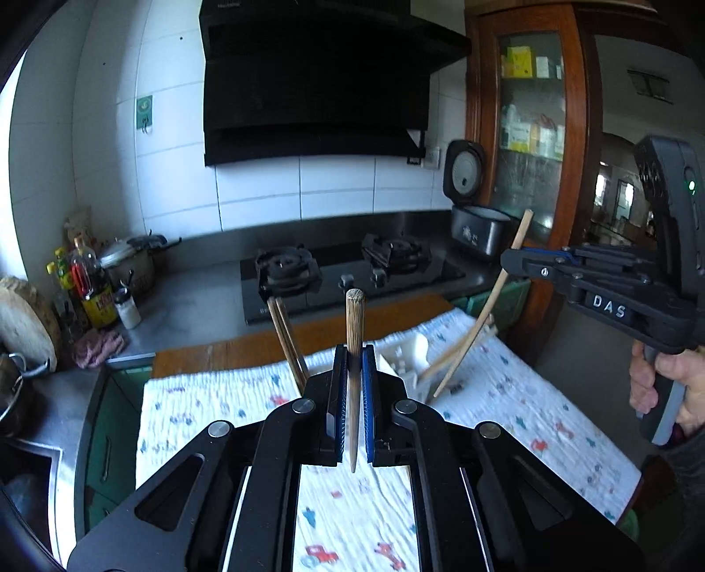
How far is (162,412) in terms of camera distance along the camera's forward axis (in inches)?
14.52

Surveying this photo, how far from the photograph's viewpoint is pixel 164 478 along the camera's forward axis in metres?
0.04

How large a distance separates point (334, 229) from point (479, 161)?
0.75 meters

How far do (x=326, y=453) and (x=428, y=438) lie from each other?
0.03m

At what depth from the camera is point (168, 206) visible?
82.1 centimetres

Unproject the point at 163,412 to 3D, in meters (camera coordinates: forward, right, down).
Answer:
(0.369, -0.358, 0.239)

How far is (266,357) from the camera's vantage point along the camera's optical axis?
1.760 feet

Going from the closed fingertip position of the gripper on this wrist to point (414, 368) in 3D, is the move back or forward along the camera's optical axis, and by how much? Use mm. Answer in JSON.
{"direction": "forward", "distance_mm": 269}

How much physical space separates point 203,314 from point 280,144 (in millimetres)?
632

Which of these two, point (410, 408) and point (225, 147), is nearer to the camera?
point (410, 408)

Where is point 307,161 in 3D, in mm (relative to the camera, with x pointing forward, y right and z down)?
(973, -189, -481)

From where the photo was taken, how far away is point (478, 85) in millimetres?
982

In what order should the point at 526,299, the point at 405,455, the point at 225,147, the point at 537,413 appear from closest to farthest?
the point at 405,455, the point at 537,413, the point at 225,147, the point at 526,299

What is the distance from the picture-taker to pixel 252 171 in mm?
908

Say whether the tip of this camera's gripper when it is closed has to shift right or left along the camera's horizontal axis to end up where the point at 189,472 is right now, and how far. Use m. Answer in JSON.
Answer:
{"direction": "left", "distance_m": 0.045}

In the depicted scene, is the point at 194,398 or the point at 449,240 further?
the point at 449,240

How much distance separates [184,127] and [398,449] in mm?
1093

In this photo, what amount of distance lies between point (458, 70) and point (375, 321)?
1.31 meters

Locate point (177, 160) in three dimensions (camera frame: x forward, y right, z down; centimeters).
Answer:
(76.1, -65.1, -45.4)

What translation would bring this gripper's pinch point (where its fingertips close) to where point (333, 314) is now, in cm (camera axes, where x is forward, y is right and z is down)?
(57.9, -5.7, 4.5)

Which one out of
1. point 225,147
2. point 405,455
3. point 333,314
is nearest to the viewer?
point 405,455

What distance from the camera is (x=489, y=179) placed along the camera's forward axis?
1.15m

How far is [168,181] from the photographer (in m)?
0.78

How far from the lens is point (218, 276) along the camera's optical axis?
0.87 metres

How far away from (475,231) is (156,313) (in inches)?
46.37

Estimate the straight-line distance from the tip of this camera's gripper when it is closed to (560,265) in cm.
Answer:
13.6

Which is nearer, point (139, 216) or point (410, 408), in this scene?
point (410, 408)
